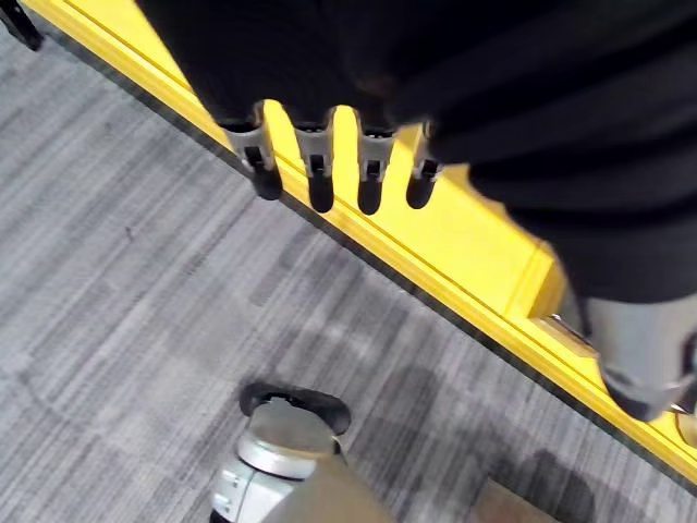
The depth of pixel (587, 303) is 11 cm.
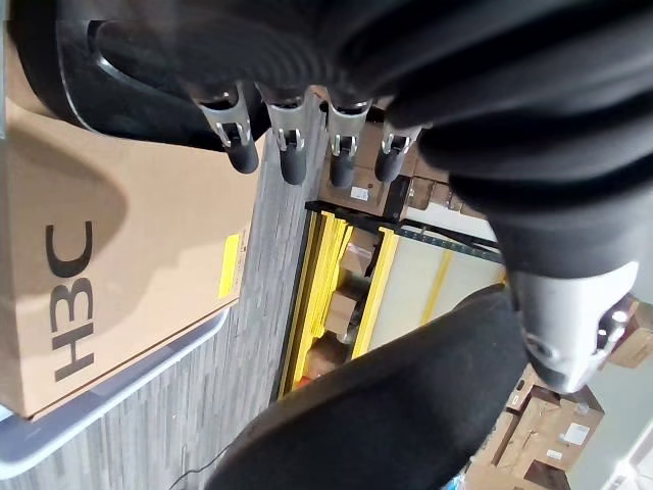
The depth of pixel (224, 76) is 9 cm.
